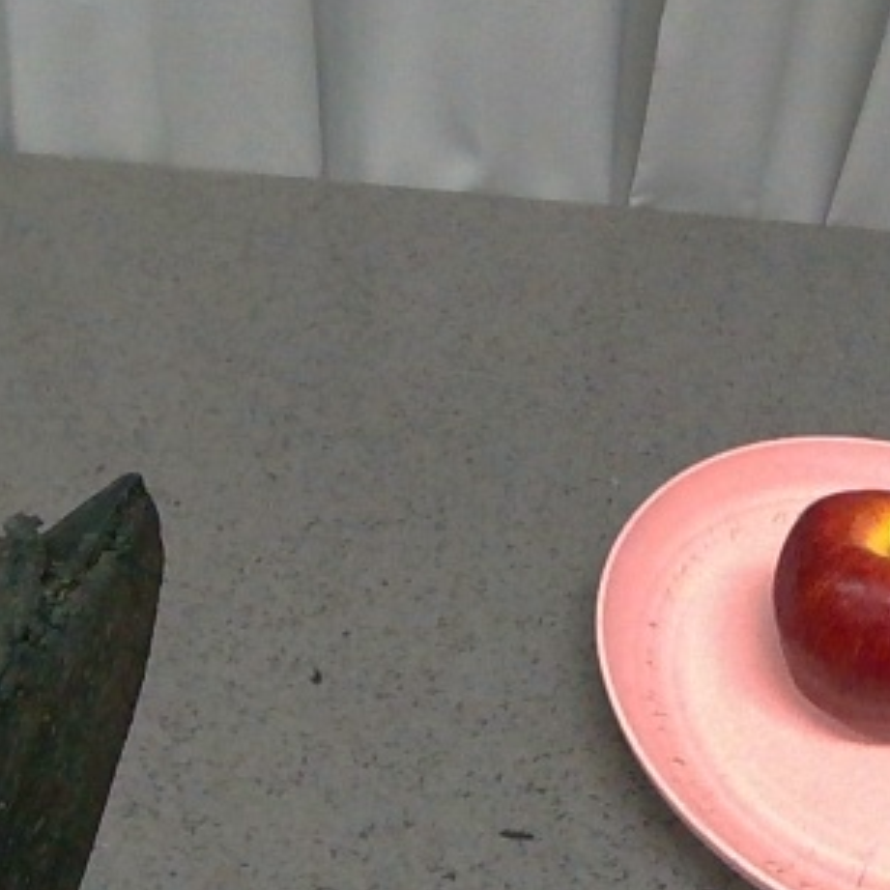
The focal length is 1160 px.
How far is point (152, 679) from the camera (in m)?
0.424
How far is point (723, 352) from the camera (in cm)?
61.8
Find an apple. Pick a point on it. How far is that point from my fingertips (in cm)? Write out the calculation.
Where the fingertips would meet: pixel (643, 518), depth ~ 10.2 cm
Apple: pixel (885, 578), depth ~ 38.4 cm
Ahead = object depth - fingertip depth = 38.4 - 10.2 = 28.2 cm
Right of the fingertips ~ 11.0 cm
Down from the fingertips ~ 7.1 cm
Total distance = sqrt(ahead**2 + right**2 + down**2) = sqrt(28.2**2 + 11.0**2 + 7.1**2) = 31.1 cm
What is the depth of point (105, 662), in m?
0.087
